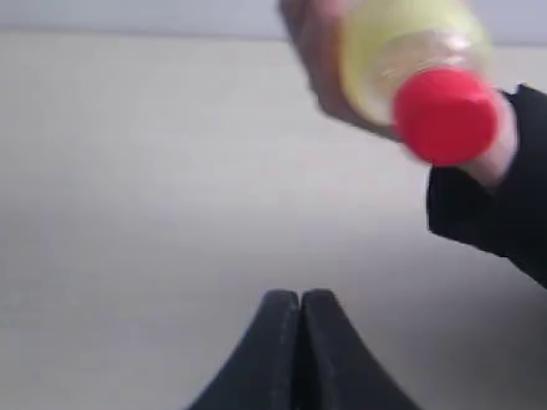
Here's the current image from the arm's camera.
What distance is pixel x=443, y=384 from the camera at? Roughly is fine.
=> 0.46 m
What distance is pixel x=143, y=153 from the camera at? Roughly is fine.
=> 0.61 m
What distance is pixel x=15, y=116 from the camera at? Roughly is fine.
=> 0.65 m
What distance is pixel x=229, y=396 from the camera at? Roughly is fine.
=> 0.08 m
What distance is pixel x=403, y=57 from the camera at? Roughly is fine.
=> 0.23 m
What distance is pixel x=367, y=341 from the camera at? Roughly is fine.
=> 0.49 m
